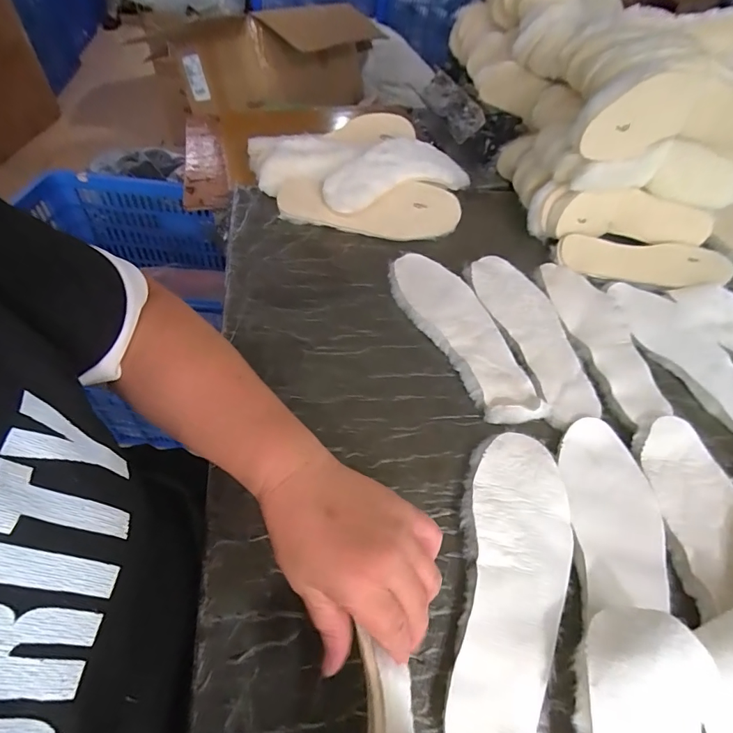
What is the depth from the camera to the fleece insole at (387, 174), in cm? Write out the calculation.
Edge pixels: (323, 198), (462, 169)
Real size across the line of sight ≈ 23.1 cm
Size in pixels = √((462 - 323)² + (198 - 169)²) = 142 px
Focal length ≈ 430 px
Distance = focal length × real size / size in pixels = 430 × 23.1 / 142 = 70.0 cm
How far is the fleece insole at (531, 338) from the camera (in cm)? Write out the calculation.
Edge pixels: (488, 256), (580, 418)
Real size across the line of sight ≈ 23.7 cm
Size in pixels = √((580 - 488)² + (418 - 256)²) = 186 px
Distance = focal length × real size / size in pixels = 430 × 23.7 / 186 = 54.8 cm
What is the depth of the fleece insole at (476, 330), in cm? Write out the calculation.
Edge pixels: (401, 255), (527, 422)
Real size across the line of sight ≈ 25.8 cm
Size in pixels = √((527 - 401)² + (422 - 255)²) = 209 px
Distance = focal length × real size / size in pixels = 430 × 25.8 / 209 = 53.1 cm
